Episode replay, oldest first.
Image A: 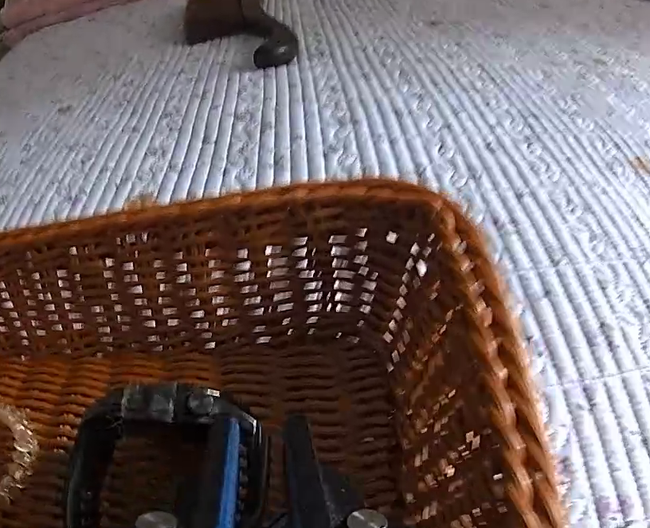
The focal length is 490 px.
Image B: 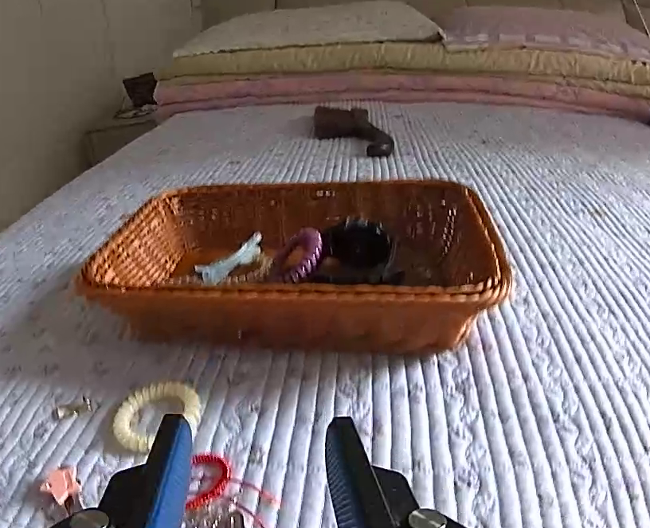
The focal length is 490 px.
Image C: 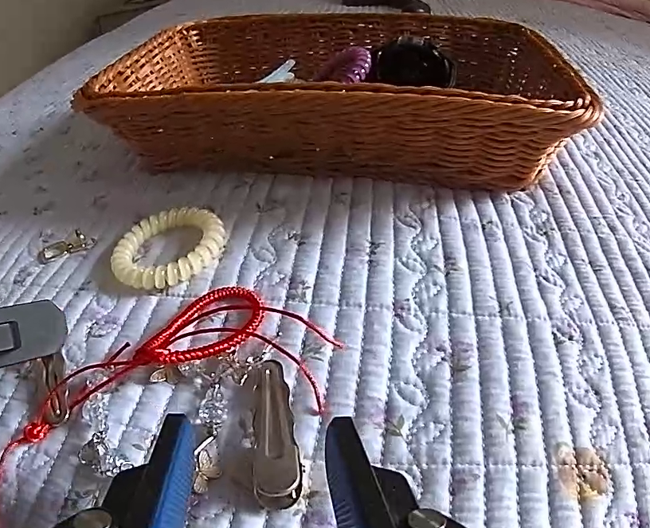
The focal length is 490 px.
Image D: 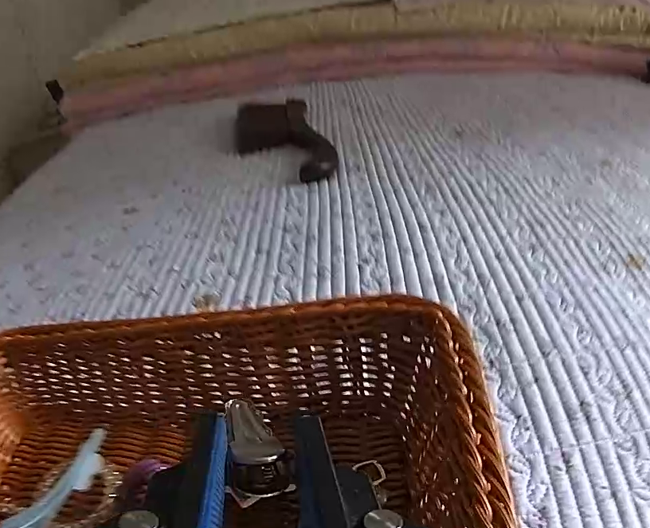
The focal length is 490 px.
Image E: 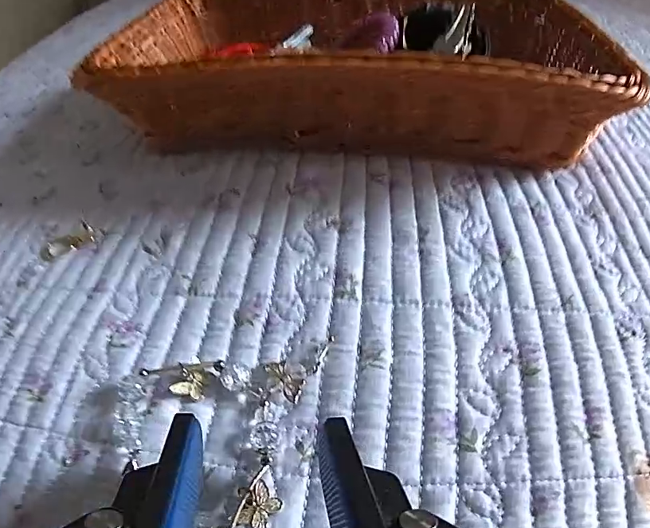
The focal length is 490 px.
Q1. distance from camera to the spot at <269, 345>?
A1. 164 mm

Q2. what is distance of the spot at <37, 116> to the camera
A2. 331 mm

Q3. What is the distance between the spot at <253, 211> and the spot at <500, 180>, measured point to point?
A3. 120 mm

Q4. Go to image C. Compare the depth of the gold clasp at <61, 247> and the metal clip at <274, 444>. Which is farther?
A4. the gold clasp

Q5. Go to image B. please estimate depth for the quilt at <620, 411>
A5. 256 mm

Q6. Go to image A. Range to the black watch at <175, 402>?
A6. 124 mm

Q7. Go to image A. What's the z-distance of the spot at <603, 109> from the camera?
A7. 354 mm

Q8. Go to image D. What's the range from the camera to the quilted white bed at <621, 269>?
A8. 342 mm

